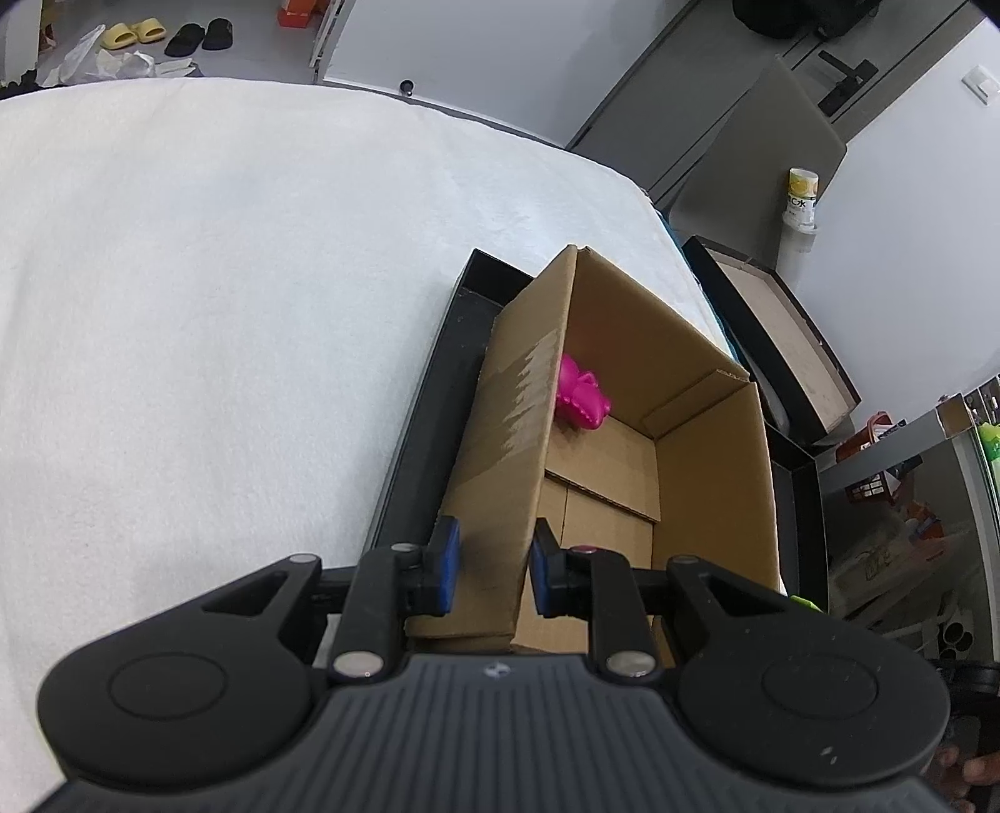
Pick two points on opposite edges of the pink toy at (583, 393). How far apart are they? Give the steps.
Physical span ≈ 3.4 cm
Edge pixels: (579, 428), (587, 370)
Span in pixels = √((587 - 579)² + (428 - 370)²) = 59 px
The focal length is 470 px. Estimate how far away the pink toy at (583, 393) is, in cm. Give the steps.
Depth = focal length · physical span / span in pixels = 470 · 3.4 / 59 = 27.1 cm
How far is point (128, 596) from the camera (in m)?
0.138
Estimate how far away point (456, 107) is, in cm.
123.2
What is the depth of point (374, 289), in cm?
27.8
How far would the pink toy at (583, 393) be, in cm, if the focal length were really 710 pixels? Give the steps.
Depth = focal length · physical span / span in pixels = 710 · 3.4 / 59 = 40.9 cm
